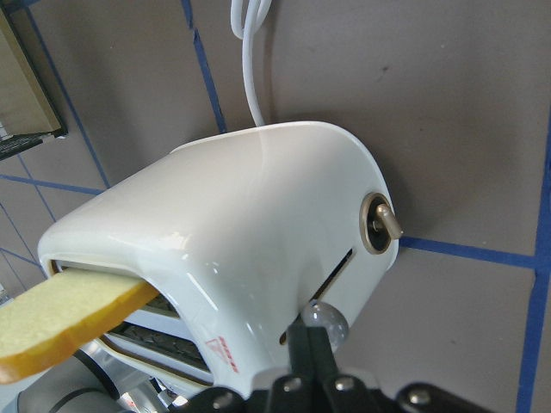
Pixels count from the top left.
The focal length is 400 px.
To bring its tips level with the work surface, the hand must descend 15.7 centimetres.
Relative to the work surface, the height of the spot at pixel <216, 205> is 12.1 centimetres.
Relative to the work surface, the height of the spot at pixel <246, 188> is 10.1 centimetres.
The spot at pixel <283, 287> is 13.1 centimetres above the work surface.
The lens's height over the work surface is 24.0 centimetres.
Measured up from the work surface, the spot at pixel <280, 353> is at 15.0 centimetres.
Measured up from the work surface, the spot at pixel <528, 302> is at 0.0 centimetres.
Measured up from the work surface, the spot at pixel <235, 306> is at 15.4 centimetres.
